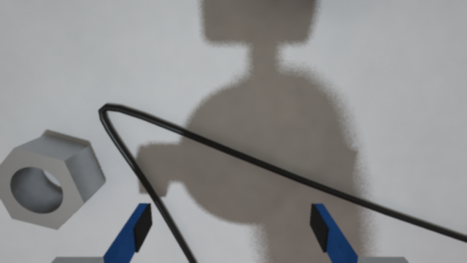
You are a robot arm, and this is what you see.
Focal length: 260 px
Tell me the sideways offset of the nut relative to the end effector.
Answer: Left by 4 in
Would a move to the left bring the gripper in line with pixel <110, 136>?
Answer: Yep
How far does pixel <390, 244> sit from the gripper fingertips?
Answer: 4 in
What two moves in the plane perpendicular to the gripper's axis would put the TCP in line with pixel <266, 114>?
Answer: Right by 1 in and up by 2 in
Going 1.3 in along the direction the fingers point: short of pixel <110, 136> still?
Answer: Nope
